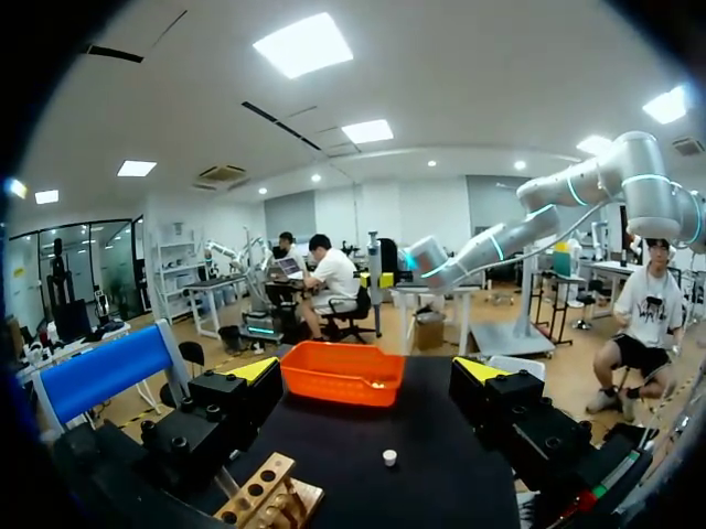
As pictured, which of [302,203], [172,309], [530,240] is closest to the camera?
[530,240]

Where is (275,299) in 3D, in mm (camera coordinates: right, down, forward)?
(-1304, 350, 3272)

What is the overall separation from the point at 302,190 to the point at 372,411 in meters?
5.779

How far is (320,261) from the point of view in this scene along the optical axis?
227.5 centimetres

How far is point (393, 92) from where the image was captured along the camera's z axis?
1.832m

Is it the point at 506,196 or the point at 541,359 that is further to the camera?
the point at 506,196

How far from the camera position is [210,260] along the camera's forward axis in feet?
7.942

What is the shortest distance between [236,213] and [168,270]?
2.599 m

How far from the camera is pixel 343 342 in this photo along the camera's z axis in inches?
101.90

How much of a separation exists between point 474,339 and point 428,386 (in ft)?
6.247

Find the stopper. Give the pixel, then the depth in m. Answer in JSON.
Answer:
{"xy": [388, 456], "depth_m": 0.296}

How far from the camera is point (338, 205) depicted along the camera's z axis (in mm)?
5536

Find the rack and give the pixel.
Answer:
(270, 501)

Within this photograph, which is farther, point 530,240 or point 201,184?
point 201,184

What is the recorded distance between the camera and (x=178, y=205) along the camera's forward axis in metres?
3.552

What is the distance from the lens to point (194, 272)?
13.044 ft

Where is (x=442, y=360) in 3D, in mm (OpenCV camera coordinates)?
(236, 256, 641)

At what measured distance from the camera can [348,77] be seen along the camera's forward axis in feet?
5.094

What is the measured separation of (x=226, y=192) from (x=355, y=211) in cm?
306.2

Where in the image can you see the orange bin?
(343,376)
